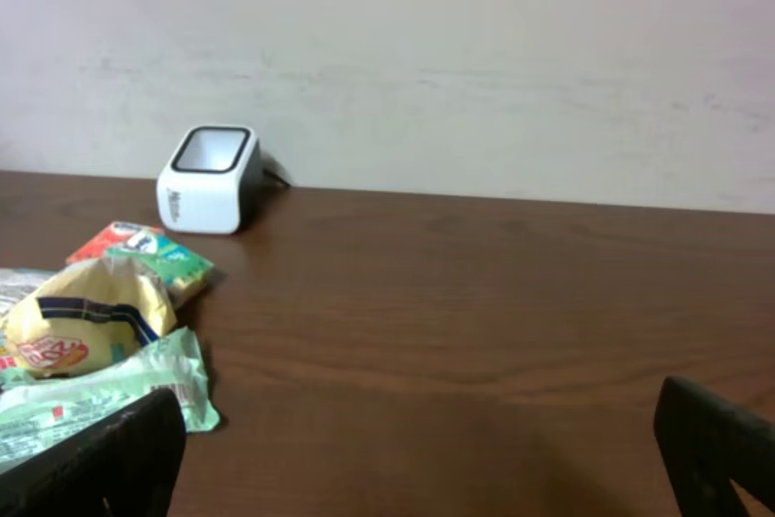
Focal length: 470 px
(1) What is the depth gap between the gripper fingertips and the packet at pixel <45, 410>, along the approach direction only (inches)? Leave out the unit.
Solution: 5
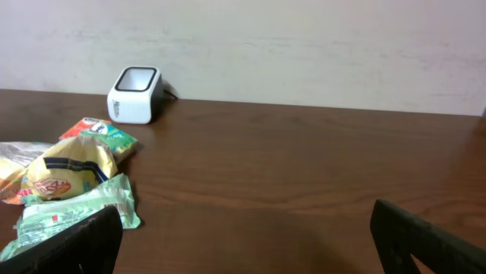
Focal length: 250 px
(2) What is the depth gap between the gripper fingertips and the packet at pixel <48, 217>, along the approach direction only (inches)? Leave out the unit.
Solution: 5
